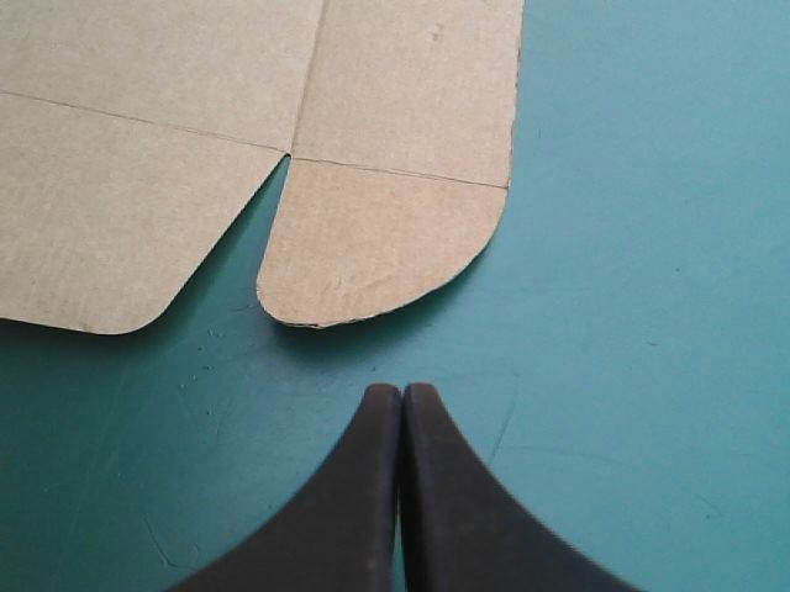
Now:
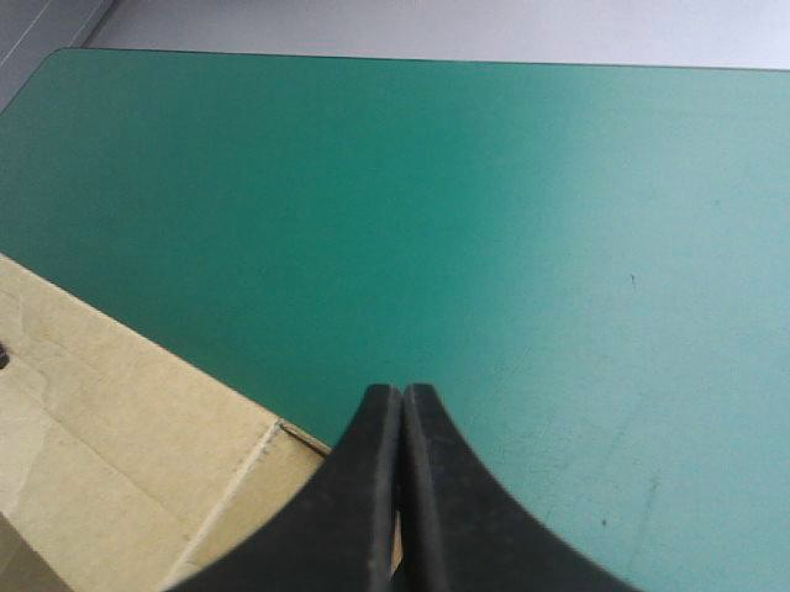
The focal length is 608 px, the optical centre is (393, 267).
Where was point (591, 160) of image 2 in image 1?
out of view
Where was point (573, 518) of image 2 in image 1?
out of view
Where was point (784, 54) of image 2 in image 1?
out of view
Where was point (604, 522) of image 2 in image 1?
out of view
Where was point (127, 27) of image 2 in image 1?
out of view
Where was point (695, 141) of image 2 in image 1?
out of view
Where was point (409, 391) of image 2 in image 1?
on the gripper
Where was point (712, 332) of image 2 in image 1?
out of view
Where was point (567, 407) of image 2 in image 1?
out of view
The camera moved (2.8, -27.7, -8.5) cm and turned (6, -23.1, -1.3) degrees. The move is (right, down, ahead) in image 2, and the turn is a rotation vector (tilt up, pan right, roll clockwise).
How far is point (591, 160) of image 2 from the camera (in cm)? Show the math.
In image 1: out of view, so can't triangulate
Estimated depth ≈ 51.3 cm
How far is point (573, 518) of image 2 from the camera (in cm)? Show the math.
In image 1: out of view, so can't triangulate
Estimated depth ≈ 38.4 cm
